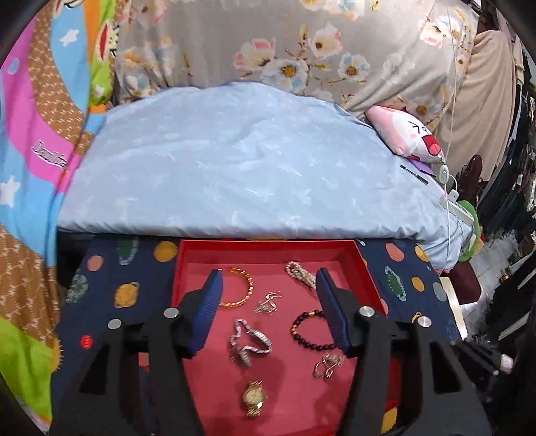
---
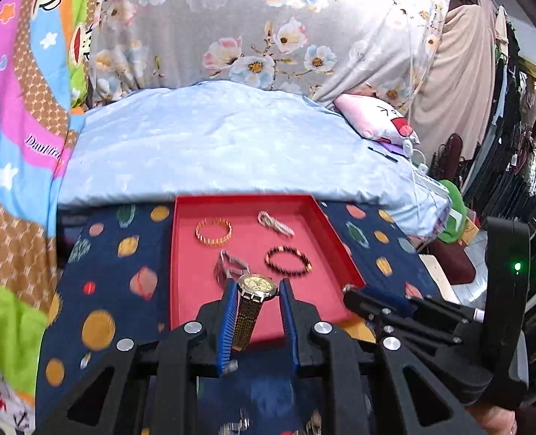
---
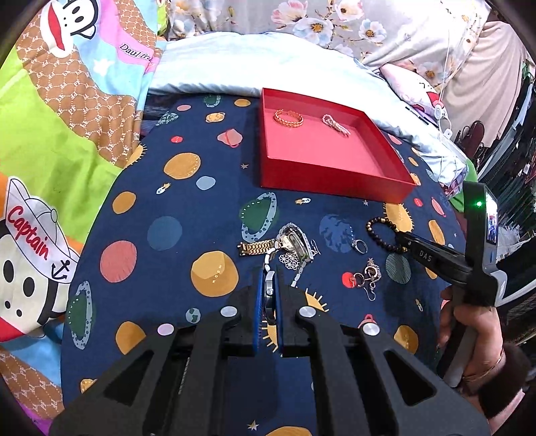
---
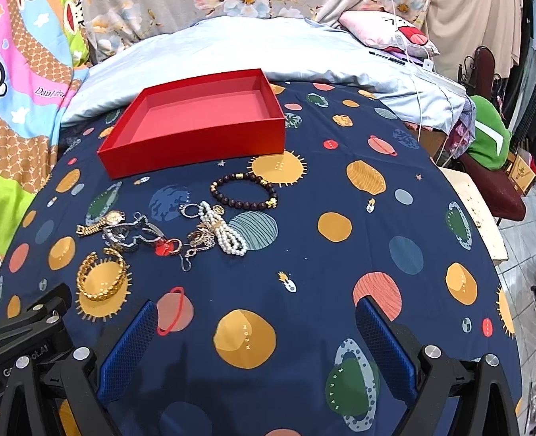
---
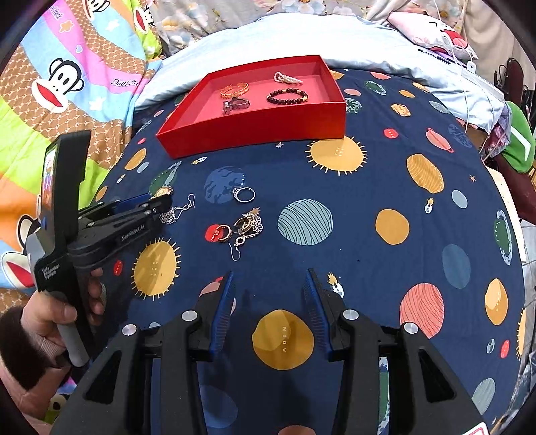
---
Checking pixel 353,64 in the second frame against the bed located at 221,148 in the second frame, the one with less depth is the bed located at 221,148 in the second frame.
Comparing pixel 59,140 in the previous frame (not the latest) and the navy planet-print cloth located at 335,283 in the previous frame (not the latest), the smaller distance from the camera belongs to the navy planet-print cloth located at 335,283 in the previous frame (not the latest).
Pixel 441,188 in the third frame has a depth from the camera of 15.5 in.
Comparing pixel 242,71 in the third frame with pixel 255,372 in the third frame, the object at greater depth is pixel 242,71 in the third frame.
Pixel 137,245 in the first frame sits 10.6 in from the camera.
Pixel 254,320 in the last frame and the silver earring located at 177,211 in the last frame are 5.8 in apart.
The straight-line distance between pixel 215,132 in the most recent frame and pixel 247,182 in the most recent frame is 3.1 in.
